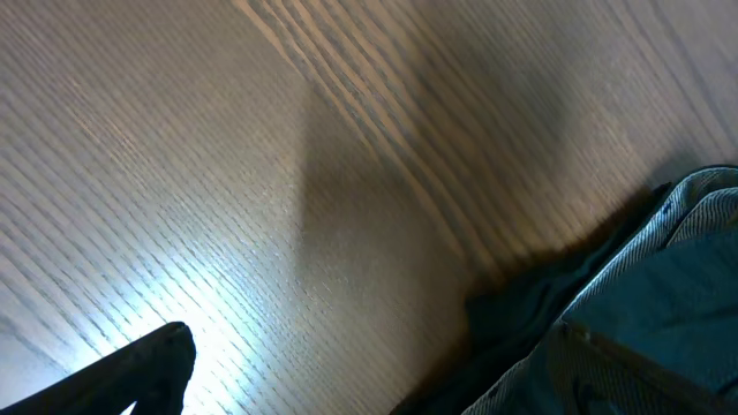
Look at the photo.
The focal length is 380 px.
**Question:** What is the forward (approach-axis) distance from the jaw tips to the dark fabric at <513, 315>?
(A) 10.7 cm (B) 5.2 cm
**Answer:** (A)

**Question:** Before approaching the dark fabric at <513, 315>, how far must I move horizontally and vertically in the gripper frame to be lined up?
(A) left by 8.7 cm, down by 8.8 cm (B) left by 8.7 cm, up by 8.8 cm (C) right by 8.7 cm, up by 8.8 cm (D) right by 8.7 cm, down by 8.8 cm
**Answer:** (D)

